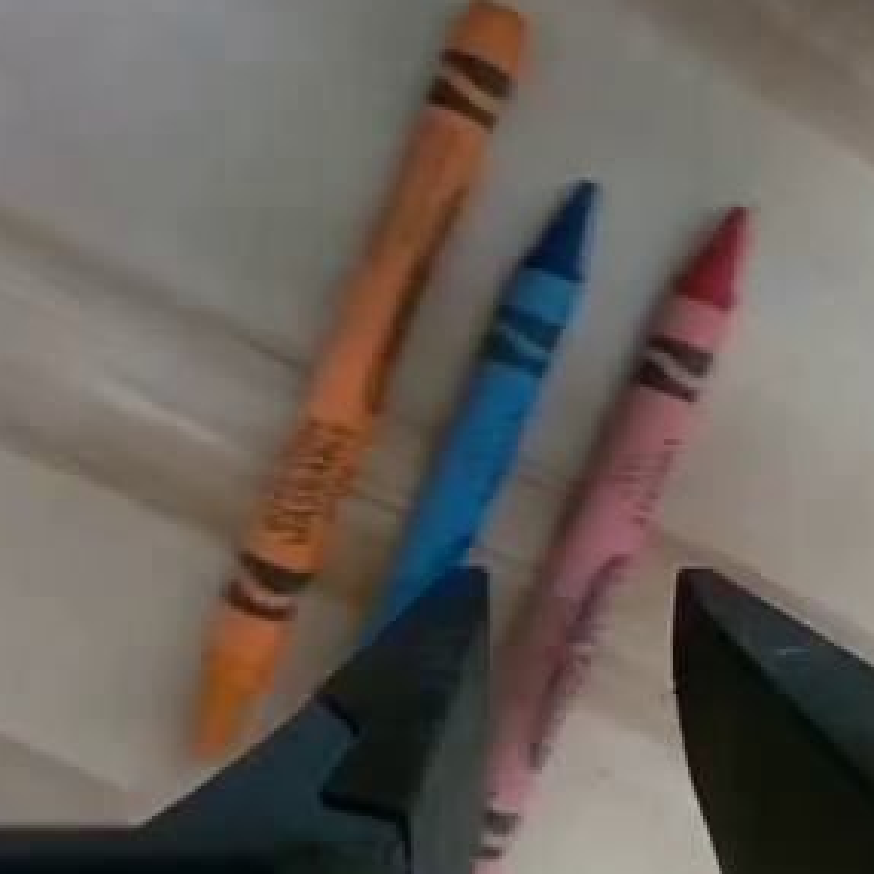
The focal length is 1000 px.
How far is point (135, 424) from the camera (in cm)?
11.8
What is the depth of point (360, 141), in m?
0.118
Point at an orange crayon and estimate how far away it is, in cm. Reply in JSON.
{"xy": [440, 169], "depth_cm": 11.5}
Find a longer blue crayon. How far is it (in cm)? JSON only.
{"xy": [473, 458], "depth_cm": 11.9}
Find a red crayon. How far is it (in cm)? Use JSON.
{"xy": [549, 656], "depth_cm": 12.5}
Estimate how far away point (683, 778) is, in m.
0.133
